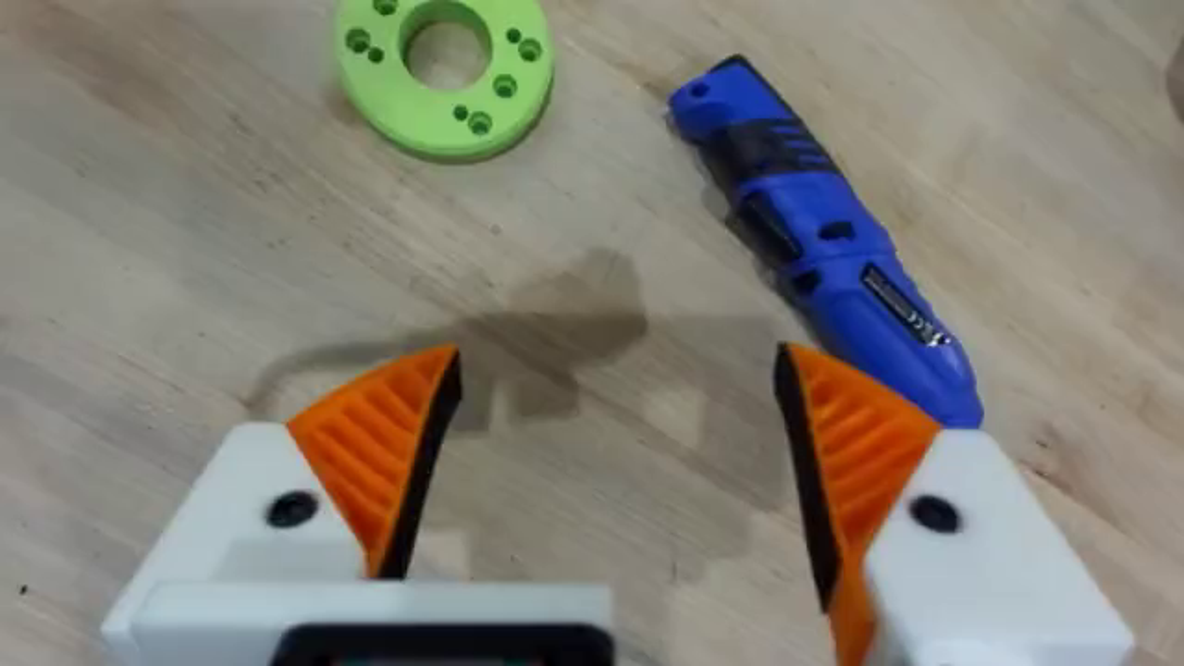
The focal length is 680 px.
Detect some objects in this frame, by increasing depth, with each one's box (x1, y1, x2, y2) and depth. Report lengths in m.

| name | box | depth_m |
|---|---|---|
| green plastic ring | [335, 0, 553, 161] | 0.287 |
| blue cordless screwdriver | [670, 56, 984, 427] | 0.290 |

